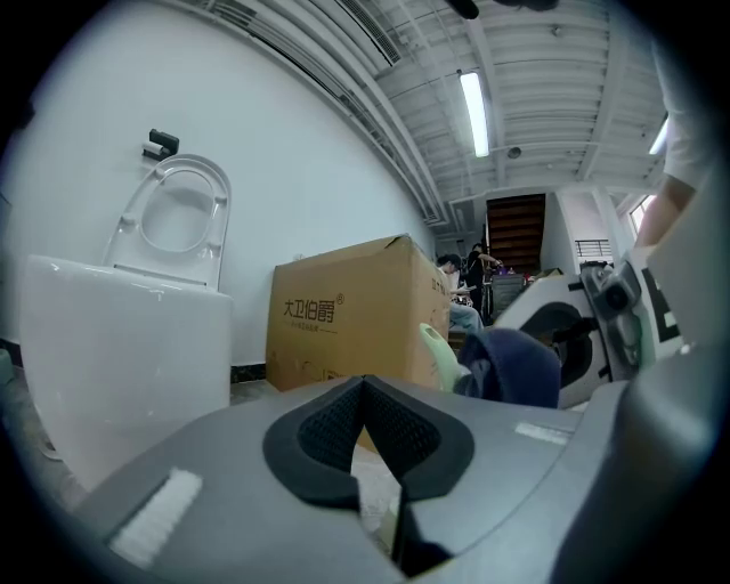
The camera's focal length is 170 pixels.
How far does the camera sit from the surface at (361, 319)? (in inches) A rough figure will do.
20 in.
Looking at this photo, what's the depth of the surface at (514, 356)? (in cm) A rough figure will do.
8 cm.
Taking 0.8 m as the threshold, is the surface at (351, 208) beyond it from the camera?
Yes.
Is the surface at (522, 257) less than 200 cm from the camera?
No.
